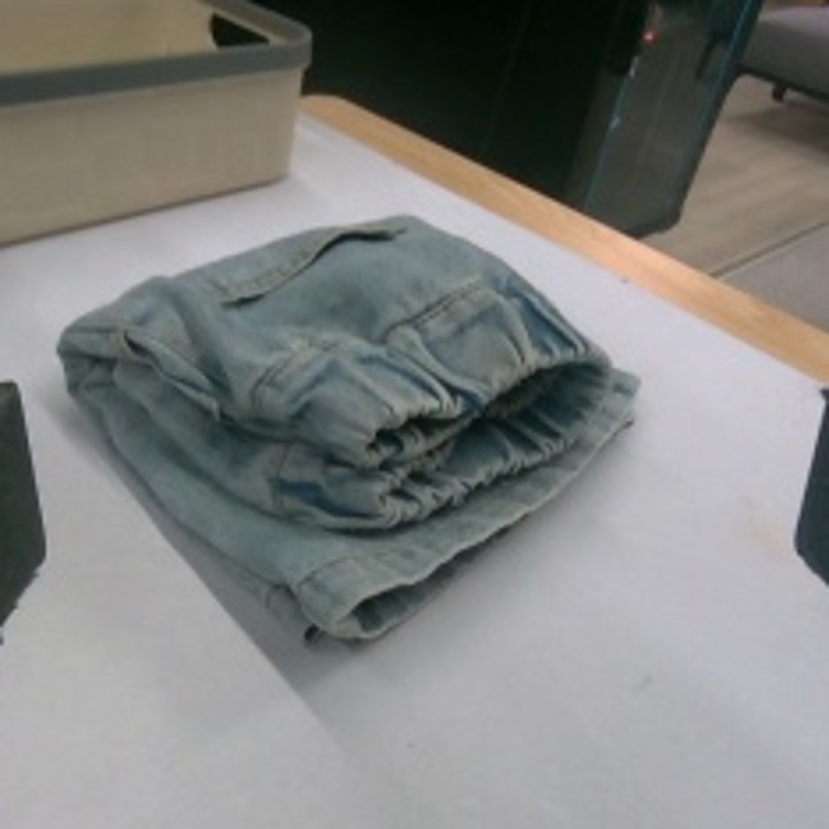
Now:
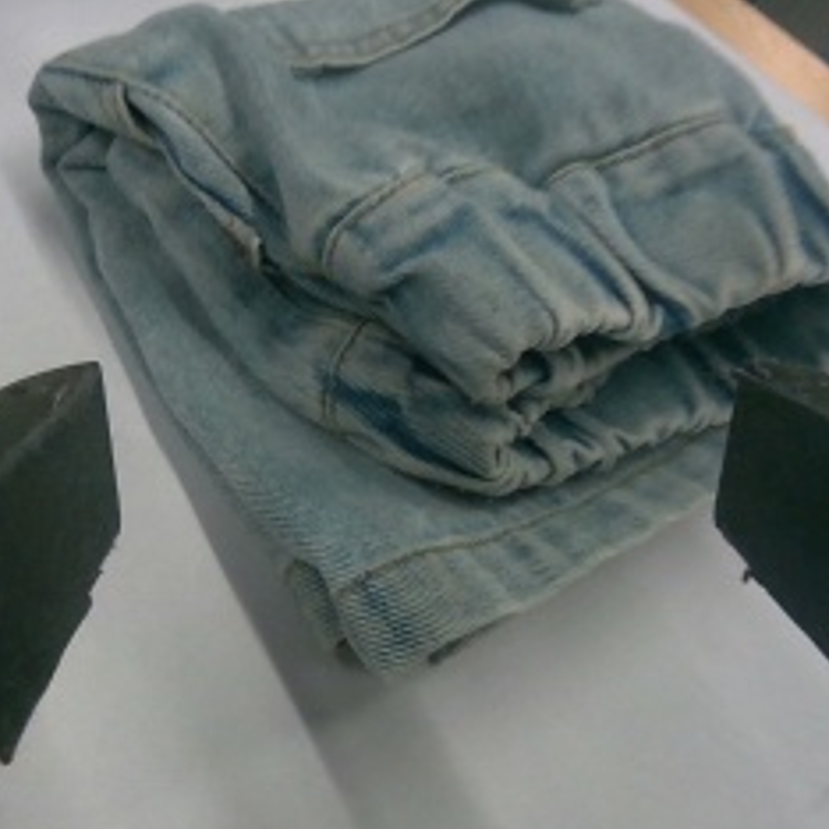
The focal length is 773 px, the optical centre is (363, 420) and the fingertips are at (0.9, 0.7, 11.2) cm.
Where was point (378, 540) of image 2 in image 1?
[316, 556]
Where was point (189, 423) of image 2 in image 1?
[189, 523]
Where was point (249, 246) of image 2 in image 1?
[211, 409]
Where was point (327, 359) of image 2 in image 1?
[271, 469]
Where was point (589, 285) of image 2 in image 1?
[412, 389]
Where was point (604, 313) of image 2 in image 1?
[422, 403]
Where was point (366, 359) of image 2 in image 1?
[295, 464]
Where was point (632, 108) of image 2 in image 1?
[426, 289]
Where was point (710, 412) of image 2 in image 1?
[519, 459]
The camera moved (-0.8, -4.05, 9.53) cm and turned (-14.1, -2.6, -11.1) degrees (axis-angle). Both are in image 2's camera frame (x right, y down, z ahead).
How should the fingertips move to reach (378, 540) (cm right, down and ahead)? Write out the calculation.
Same point in image 1: (316, 556)
Lens distortion: small
Without the rotation = (316, 556) rotated by (14.1, 2.6, 11.1) degrees = (345, 357)
Parallax in y = 357 − 540 = -183 px
Pixels from centre = 357 − 420 = -63 px
Depth = (focal length × move down − pixels from centre × move ahead) ÷ parallax = (773 × (-4.05) − (-63) × 9.53) ÷ (-183) = (-3130.65 − (-600.39)) ÷ (-183) = -2530.26 ÷ (-183) = 13.8 cm
Right of the camera = (x − centre x) × depth ÷ focal length = (378 − 363) × 13.8 ÷ 773 = 0.3 cm
Down from the camera = (y − centre y) × depth ÷ focal length = (540 − 420) × 13.8 ÷ 773 = 2.1 cm
From the fingertips = (right, down, depth) − fingertips = (0.3, 2.1, 13.8) − (0.9, 0.7, 11.2) = (-0.6, 1.4, 2.6) cm
Would closing now pinch that exact spot? no
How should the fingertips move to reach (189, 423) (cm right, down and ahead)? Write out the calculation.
Same point in image 1: (189, 523)
Lens distortion: small
Without the rotation = (189, 523) rotated by (14.1, 2.6, 11.1) degrees = (227, 301)
Parallax in y = 301 − 423 = -122 px
Pixels from centre = 301 − 420 = -119 px
Depth = (focal length × move down − pixels from centre × move ahead) ÷ parallax = (773 × (-4.05) − (-119) × 9.53) ÷ (-122) = (-3130.65 − (-1134.07)) ÷ (-122) = -1996.58 ÷ (-122) = 16.4 cm
Right of the camera = (x − centre x) × depth ÷ focal length = (189 − 363) × 16.4 ÷ 773 = -3.7 cm
Down from the camera = (y − centre y) × depth ÷ focal length = (423 − 420) × 16.4 ÷ 773 = 0.1 cm
From the fingertips = (right, down, depth) − fingertips = (-3.7, 0.1, 16.4) − (0.9, 0.7, 11.2) = (-4.6, -0.6, 5.2) cm
Would closing now pinch that exact spot? no
